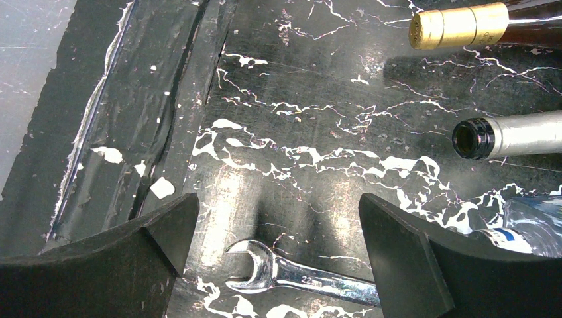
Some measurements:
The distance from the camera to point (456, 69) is 26.2 cm.
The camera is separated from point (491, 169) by 24.8 cm.
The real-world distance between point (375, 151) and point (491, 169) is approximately 10.1 cm.
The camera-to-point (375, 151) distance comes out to 25.3 cm.
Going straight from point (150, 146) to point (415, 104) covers 24.5 cm.
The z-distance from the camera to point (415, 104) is 25.8 cm.
